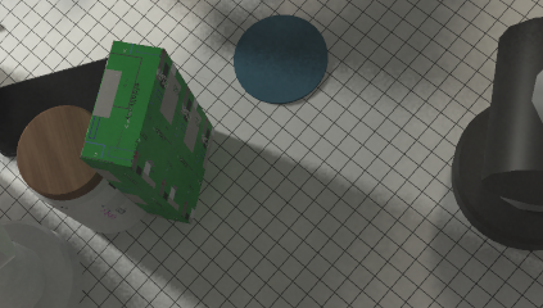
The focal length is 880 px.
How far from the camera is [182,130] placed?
2.289 feet

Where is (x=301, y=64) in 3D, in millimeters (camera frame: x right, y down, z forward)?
(27, -81, 804)

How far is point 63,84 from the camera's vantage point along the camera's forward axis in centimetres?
82.4

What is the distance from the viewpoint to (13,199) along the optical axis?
0.807 meters

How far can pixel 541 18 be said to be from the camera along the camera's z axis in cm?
57.7

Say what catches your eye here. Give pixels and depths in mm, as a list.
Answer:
- coaster [280, 59]: 808 mm
- jar [68, 175]: 659 mm

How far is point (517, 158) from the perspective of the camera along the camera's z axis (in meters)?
0.556

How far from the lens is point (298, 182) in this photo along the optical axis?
77.8cm

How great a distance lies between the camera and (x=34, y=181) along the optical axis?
0.661 metres

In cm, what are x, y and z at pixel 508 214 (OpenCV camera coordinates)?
(18.8, 4.8, 71.3)

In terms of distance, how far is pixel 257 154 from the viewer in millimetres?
790
